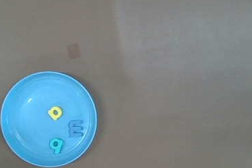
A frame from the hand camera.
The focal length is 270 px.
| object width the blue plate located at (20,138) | 19.8 centimetres. |
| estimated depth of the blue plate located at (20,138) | 56.1 centimetres. |
